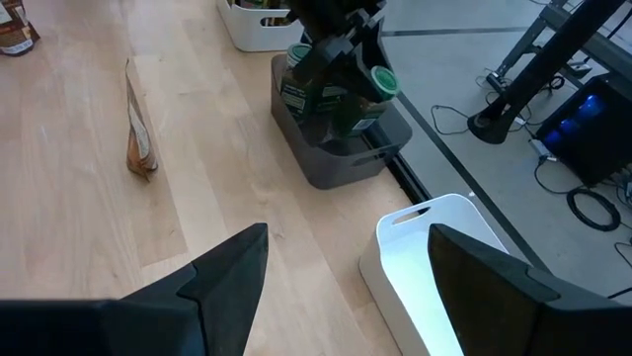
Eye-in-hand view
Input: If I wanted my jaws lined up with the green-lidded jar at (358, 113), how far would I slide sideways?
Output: right by 4.3 cm
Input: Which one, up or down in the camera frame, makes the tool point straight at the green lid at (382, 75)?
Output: up
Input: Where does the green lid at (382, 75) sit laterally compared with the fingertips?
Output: right by 6.9 cm
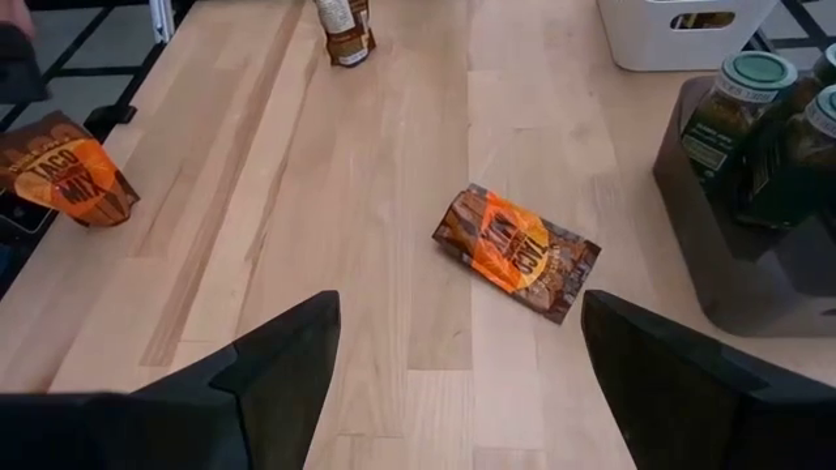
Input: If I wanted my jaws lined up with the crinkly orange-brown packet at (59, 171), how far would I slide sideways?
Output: left by 31.7 cm
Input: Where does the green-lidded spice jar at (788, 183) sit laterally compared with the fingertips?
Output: right by 25.1 cm
